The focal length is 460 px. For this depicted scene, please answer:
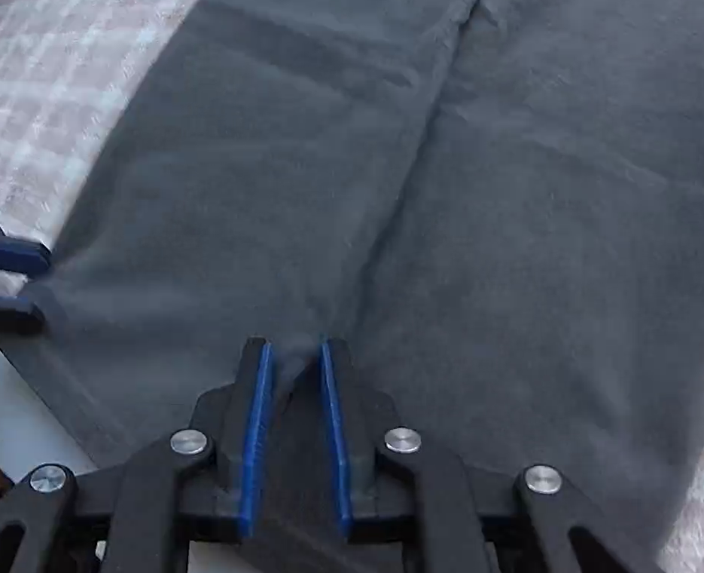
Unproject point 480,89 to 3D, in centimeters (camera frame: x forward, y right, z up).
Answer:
(11.4, 3.6, 5.2)

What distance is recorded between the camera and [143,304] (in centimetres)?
12.2

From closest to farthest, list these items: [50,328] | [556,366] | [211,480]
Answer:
[211,480] < [556,366] < [50,328]

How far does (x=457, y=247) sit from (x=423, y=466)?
55 millimetres

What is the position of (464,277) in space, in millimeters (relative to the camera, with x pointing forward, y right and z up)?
(104, 26, 2)

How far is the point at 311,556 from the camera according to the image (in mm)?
93

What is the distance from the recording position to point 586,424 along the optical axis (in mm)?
89

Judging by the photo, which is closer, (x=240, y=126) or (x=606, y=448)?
(x=606, y=448)

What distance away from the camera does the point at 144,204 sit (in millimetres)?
130

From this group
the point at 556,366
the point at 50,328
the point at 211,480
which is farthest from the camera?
the point at 50,328

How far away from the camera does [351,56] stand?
12.3 cm

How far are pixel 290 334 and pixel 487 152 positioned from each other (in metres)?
0.07

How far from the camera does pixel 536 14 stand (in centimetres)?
11.6

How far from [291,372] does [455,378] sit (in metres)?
0.04

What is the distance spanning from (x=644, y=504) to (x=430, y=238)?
0.08m

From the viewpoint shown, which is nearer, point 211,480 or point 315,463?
point 211,480

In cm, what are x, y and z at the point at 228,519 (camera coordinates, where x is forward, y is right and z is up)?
(6.0, -1.7, -3.4)

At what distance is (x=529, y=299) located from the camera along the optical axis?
0.10m

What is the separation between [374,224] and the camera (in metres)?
0.11

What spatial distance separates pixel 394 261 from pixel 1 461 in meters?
0.15

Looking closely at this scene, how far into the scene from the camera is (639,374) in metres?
0.09
